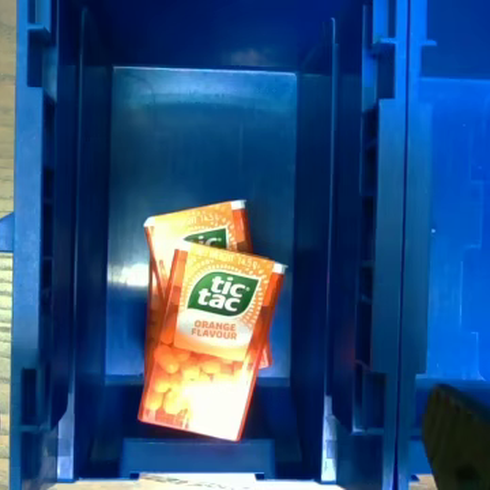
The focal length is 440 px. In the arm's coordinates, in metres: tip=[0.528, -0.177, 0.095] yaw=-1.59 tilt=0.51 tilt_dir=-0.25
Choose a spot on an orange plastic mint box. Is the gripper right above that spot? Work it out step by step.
Orange plastic mint box: at (226, 283)
Going straight down, the gripper lands at: (192, 359)
Gap right in the image ~ 0.011 m
Gap up in the image ~ 0.025 m
Image right, in the arm's axes = (cos(yaw), sin(yaw)) = (cos(-1.59), sin(-1.59)) = (-0.019, -1.000)
Image up, in the arm's axes = (-sin(yaw), cos(yaw)) = (1.000, -0.019)
Move = gap right * image right + gap up * image up = 0.011 * (-0.019, -1.000) + 0.025 * (1.000, -0.019) = (0.025, -0.011) m
Target = tip + move = (0.528, -0.177) + (0.025, -0.011) = (0.553, -0.188) m
Distance to move = sqrt(0.025**2 + (-0.011)**2) = 0.027 m
Lined up (within 0.02 m)? 0.027 >= 0.02, so no
